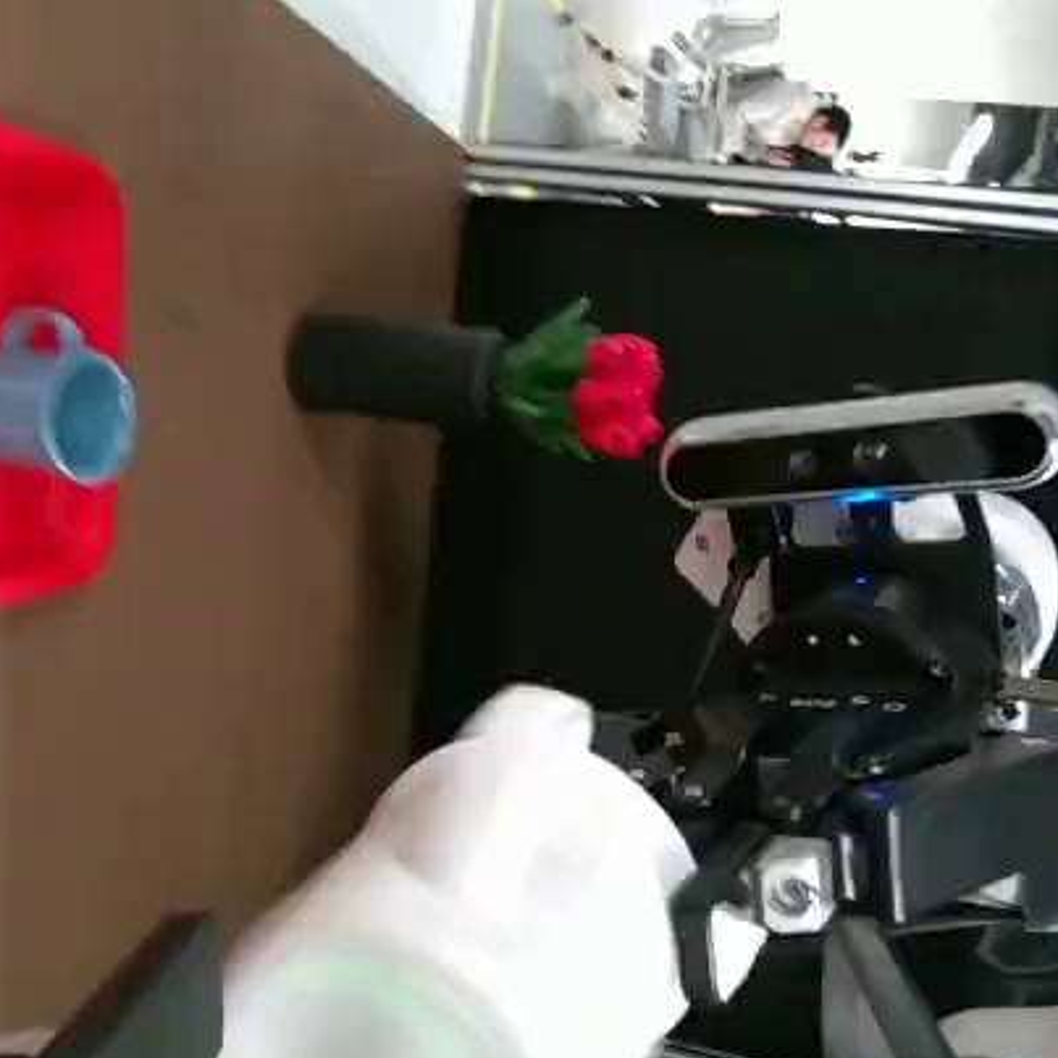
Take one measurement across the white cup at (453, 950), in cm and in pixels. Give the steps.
Real span: about 8.7 cm
Edge pixels: (240, 950), (673, 950)
Span in the image = 673 - 240 = 433 px
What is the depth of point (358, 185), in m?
1.031
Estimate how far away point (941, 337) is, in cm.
117.9
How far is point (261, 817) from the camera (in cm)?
103.1
